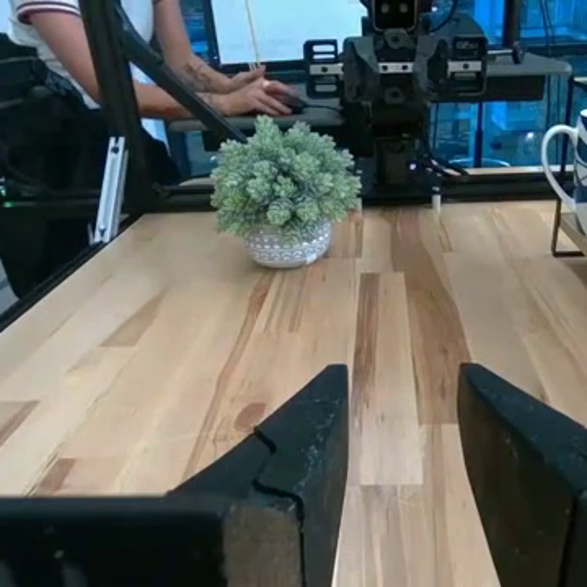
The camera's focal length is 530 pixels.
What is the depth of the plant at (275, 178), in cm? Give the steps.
True span ≈ 14.0 cm
Opposite edges: (214, 172), (358, 187)
Apparent span = sqrt((358 - 214)^2 + (187 - 172)^2) = 145 px
Distance from the camera = focal length * true span / apparent span = 530 * 14.0 / 145 = 51.2 cm
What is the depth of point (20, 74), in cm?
75.8
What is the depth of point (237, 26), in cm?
313.2
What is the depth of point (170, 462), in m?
0.317
